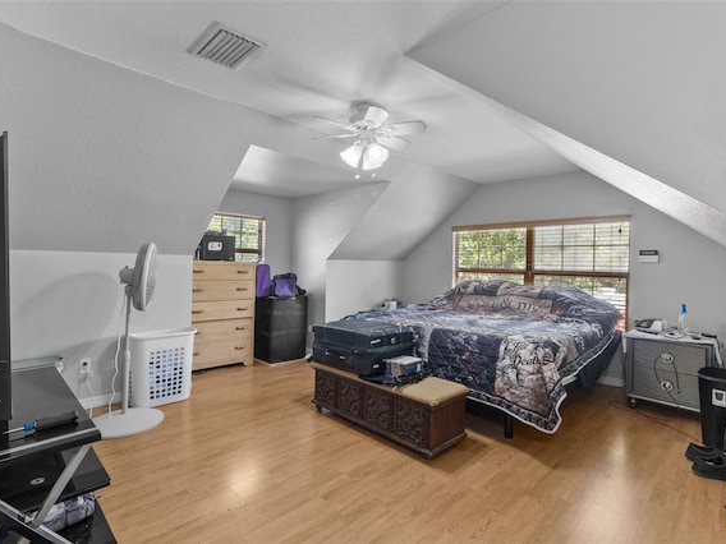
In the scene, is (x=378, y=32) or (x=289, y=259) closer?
(x=378, y=32)

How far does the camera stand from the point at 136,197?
129 inches

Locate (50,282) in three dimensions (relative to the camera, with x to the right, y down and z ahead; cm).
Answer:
(-256, 9, 326)

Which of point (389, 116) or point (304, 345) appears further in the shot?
point (304, 345)

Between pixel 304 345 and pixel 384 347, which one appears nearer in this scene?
pixel 384 347

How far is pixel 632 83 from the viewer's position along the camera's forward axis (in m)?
1.54

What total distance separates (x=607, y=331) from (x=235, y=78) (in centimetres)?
387

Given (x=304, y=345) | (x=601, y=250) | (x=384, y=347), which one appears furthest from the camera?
(x=304, y=345)

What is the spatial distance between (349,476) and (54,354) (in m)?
2.69

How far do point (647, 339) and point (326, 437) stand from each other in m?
2.89

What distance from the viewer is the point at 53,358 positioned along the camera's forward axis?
3.22 m

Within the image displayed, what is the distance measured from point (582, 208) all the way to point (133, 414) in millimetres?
4919

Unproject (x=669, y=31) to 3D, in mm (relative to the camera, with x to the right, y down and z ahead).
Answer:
(1088, -856, 1369)

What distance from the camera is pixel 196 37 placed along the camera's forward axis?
2108 millimetres

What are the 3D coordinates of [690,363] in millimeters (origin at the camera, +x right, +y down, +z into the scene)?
(2733, 760, 3209)

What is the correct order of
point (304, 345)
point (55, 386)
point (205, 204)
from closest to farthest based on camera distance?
point (55, 386) < point (205, 204) < point (304, 345)

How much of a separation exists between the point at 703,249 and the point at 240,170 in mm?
4699

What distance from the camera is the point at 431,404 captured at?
8.26 ft

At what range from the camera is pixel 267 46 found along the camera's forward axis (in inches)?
85.2

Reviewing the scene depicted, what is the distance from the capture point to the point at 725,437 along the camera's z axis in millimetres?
2544

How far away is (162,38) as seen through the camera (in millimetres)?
2127

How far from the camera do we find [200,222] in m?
3.79

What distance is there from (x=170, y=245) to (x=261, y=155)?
125 cm
